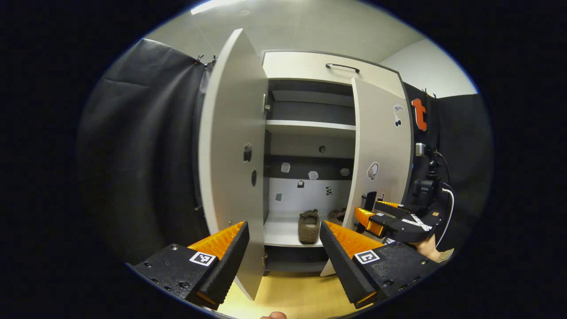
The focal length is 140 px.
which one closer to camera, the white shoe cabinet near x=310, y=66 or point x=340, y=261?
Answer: point x=340, y=261
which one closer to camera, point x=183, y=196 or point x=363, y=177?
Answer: point x=363, y=177
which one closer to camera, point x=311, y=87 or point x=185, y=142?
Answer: point x=311, y=87
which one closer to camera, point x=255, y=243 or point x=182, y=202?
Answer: point x=255, y=243
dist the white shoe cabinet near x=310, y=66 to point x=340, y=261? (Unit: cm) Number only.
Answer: 50.6
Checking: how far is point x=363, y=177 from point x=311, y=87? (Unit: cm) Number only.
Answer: 36.2
